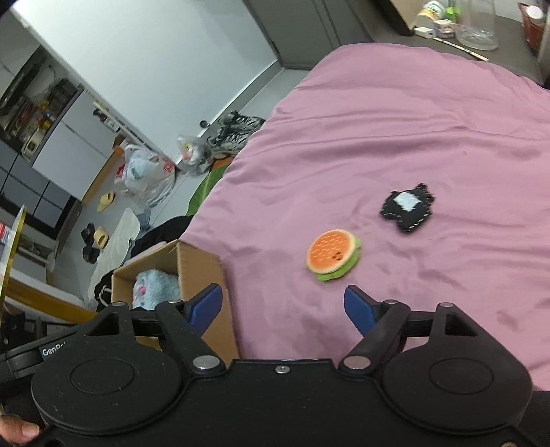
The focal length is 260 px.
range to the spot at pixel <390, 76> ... 358 millimetres
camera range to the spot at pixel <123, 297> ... 319 millimetres
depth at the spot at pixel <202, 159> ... 1157 millimetres
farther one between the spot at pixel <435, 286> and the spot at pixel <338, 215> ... the spot at pixel <338, 215>
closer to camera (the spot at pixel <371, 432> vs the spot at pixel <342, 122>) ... the spot at pixel <371, 432>
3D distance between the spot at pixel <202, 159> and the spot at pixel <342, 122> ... 939 millimetres
